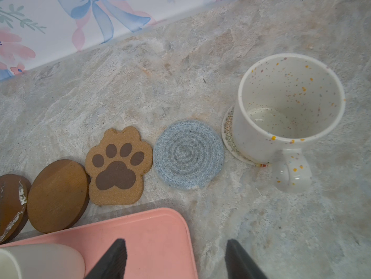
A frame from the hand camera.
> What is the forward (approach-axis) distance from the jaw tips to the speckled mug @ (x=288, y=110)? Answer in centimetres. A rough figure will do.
17 centimetres
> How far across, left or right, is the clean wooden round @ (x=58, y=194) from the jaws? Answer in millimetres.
184 millimetres to the left
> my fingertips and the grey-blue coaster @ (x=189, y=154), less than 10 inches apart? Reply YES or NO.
YES
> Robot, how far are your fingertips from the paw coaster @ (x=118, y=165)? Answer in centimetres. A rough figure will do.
21 centimetres
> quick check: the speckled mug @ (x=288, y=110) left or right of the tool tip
right
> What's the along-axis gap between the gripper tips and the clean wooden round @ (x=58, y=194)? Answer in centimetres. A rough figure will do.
16 centimetres
